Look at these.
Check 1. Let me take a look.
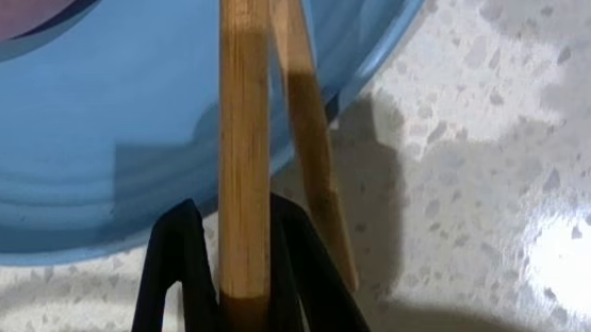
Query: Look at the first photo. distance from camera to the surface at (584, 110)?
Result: 0.166 metres
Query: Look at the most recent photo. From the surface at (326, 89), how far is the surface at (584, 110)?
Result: 0.056 metres
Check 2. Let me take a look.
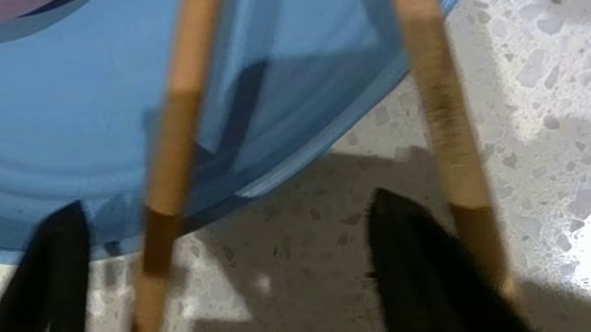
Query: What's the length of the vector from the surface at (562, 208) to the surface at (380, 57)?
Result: 0.048 metres
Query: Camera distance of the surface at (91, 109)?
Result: 0.168 metres
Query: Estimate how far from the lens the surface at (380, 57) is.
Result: 0.145 metres
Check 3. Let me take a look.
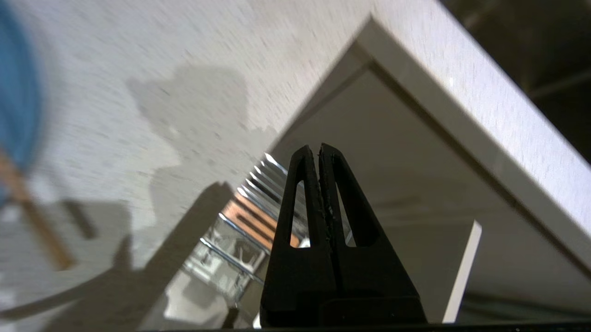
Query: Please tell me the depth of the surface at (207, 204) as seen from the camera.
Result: 0.221 metres
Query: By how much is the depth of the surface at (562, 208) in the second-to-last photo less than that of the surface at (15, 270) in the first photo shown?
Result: 0.031 metres
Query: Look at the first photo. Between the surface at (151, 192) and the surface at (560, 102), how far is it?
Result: 0.095 metres
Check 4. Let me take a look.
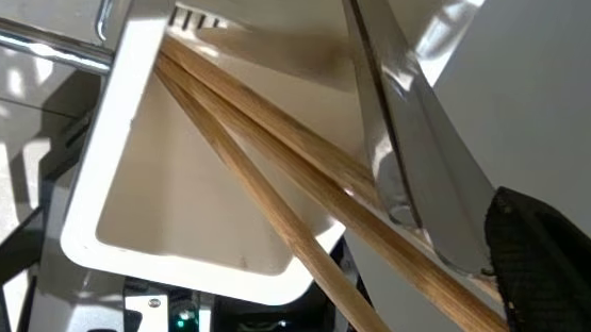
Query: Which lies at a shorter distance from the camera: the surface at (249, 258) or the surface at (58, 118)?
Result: the surface at (249, 258)
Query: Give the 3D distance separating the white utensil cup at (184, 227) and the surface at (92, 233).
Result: 0.031 metres
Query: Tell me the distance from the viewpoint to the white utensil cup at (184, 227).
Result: 0.219 metres
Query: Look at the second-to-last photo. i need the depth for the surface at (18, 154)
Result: 0.186 metres
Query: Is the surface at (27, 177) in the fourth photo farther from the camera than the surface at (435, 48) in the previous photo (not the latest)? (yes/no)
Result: yes
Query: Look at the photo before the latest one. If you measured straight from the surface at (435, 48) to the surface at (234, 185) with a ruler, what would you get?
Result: 0.329 metres
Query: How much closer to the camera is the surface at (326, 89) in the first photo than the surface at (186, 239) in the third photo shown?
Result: 0.046 metres
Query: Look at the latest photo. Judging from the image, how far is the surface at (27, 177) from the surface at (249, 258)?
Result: 0.735 metres
